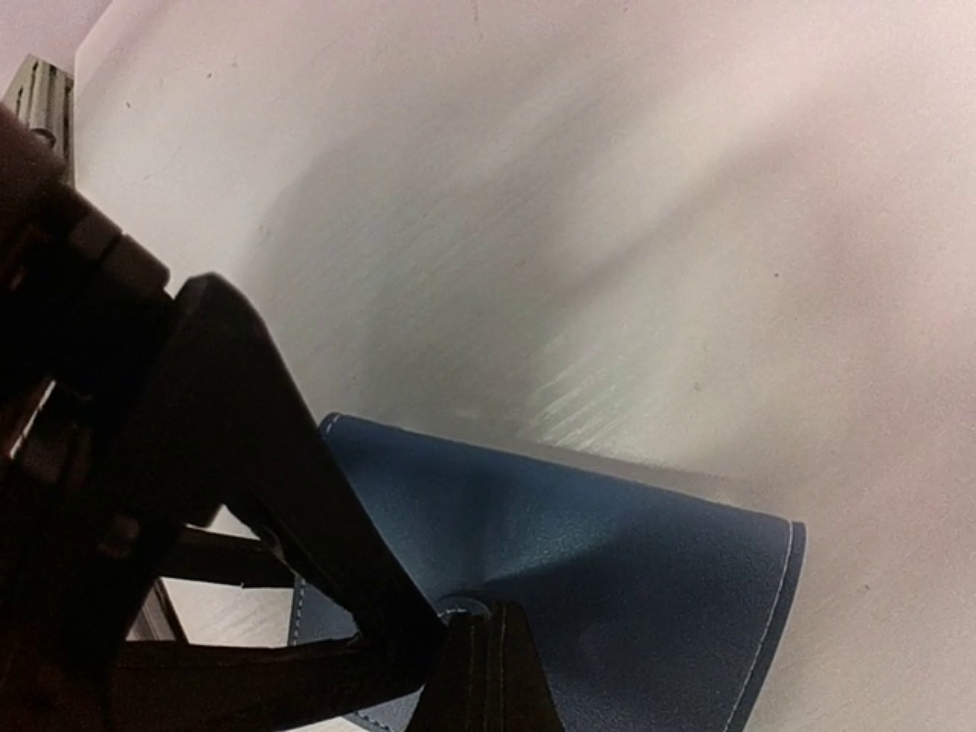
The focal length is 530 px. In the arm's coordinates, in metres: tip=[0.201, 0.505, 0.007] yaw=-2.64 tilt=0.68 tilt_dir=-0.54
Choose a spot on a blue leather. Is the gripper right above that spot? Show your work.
Blue leather: at (656, 593)
Spot straight below the gripper: (503, 606)
Error right in the picture: about 0.034 m
Error up in the picture: about 0.011 m
Picture right, in the arm's axes = (cos(yaw), sin(yaw)) = (cos(-2.64), sin(-2.64)) = (-0.877, -0.481)
Picture up, in the arm's axes = (-sin(yaw), cos(yaw)) = (0.481, -0.877)
Move = error right * picture right + error up * picture up = 0.034 * (-0.877, -0.481) + 0.011 * (0.481, -0.877) = (-0.025, -0.026) m
Goal = tip + move = (0.201, 0.505) + (-0.025, -0.026) = (0.176, 0.479) m
Distance to move = sqrt((-0.025)^2 + (-0.026)^2) = 0.036 m
Lined up (within 0.02 m)? 0.036 >= 0.02, so no
